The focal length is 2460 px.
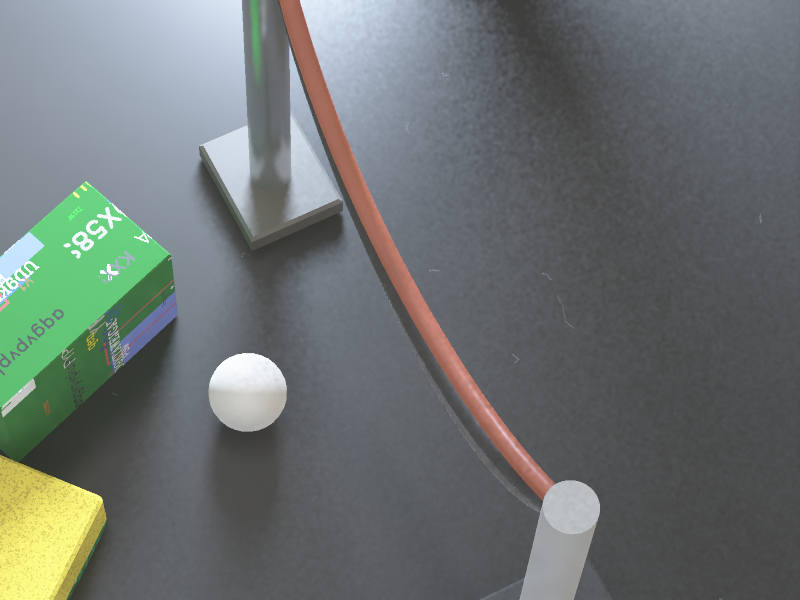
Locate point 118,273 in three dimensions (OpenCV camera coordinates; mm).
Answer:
(-150, -14, 1310)

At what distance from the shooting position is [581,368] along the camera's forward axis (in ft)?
4.527

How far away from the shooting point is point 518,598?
4.281 feet

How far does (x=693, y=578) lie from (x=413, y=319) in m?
0.235

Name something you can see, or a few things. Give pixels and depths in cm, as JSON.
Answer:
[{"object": "ball", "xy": [247, 392], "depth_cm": 132.2}]

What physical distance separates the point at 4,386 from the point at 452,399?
0.240m

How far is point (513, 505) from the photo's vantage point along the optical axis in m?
1.343

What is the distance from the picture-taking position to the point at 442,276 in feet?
4.599

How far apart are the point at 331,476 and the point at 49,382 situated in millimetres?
163

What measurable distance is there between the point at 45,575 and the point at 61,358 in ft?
0.372

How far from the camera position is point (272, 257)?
1.403 meters

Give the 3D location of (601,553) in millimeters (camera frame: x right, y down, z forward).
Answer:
(109, 137, 1333)

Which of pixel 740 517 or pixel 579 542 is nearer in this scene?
pixel 579 542

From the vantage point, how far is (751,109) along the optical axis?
4.776ft

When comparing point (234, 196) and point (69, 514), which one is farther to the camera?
point (234, 196)

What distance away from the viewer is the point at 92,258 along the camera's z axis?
1314 mm

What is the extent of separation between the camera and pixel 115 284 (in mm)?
1308

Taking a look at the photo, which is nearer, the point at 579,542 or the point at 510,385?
the point at 579,542
